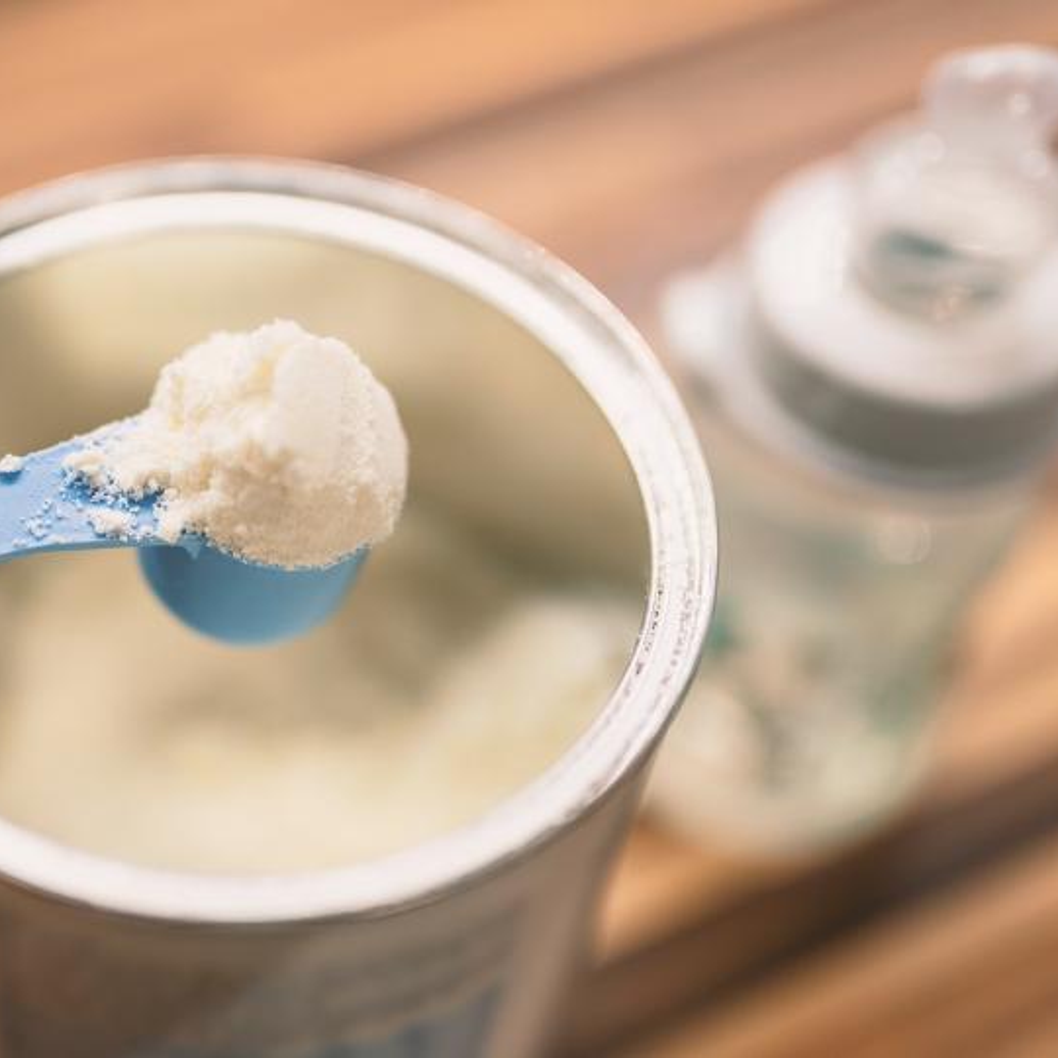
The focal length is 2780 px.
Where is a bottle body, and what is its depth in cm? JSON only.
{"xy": [874, 445], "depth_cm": 44.3}
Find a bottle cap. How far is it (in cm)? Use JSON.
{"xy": [935, 281], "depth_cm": 44.1}
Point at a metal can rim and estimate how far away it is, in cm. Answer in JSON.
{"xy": [347, 886], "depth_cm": 31.9}
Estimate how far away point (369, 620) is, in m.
0.45
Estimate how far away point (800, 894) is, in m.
0.51
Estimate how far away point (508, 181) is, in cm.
60.7
